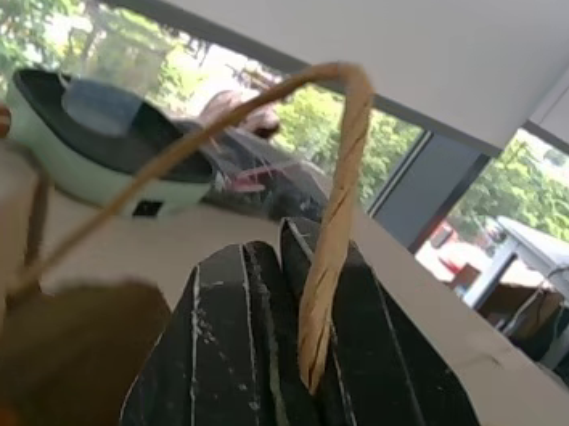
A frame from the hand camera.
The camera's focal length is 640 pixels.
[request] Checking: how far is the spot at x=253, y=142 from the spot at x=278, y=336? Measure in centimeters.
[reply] 65.2cm or so.
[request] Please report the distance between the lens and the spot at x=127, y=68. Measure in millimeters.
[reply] The camera is 565mm from the spot at x=127, y=68.
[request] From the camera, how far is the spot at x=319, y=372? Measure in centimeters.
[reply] Somewhere near 6.4cm.
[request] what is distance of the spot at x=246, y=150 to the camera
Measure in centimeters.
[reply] Approximately 68.5cm.
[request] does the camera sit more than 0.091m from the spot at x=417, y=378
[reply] No
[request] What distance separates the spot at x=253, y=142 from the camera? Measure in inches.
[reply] The spot at x=253, y=142 sits about 28.0in away.
